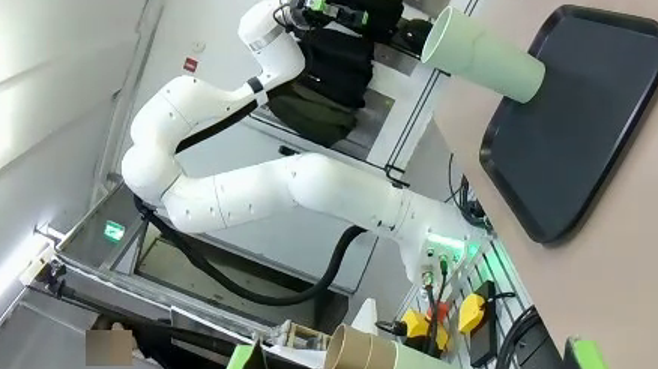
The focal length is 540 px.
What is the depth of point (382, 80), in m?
4.44
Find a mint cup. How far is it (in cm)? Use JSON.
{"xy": [463, 48], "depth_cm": 68.1}
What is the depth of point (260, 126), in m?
4.37
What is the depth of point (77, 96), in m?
3.25
